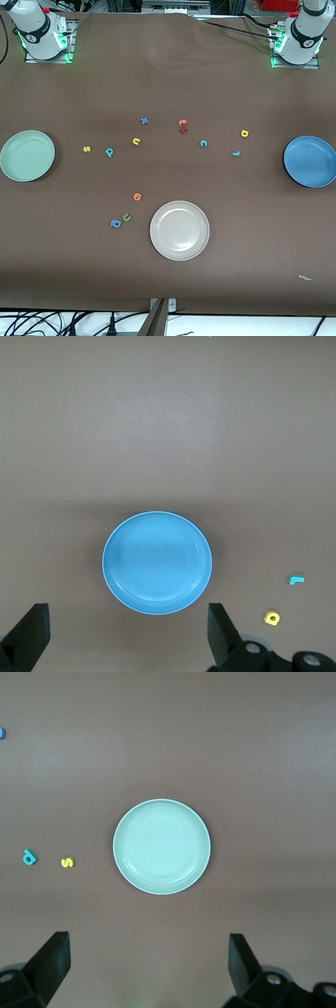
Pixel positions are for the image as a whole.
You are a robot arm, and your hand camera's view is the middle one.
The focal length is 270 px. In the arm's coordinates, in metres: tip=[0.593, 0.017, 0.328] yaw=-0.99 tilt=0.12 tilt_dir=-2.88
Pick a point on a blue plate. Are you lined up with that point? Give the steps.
Blue plate: pixel (157, 561)
Where the gripper would land: (147, 504)
Offset right in the image ≈ 0.017 m
Offset up in the image ≈ -0.109 m
Image right, in the arm's axes = (cos(yaw), sin(yaw)) = (cos(-0.99), sin(-0.99)) = (0.549, -0.836)
Image up, in the arm's axes = (-sin(yaw), cos(yaw)) = (0.836, 0.549)
Move = offset right × image right + offset up × image up = 0.017 × (0.549, -0.836) + (-0.109) × (0.836, 0.549) = (-0.082, -0.074) m
New position = tip + move = (0.593, 0.017) + (-0.082, -0.074) = (0.511, -0.057) m
Length of the move = √((-0.082)² + (-0.074)²) = 0.110 m
Lined up (within 0.02 m)? 0.110 ≥ 0.02, so no
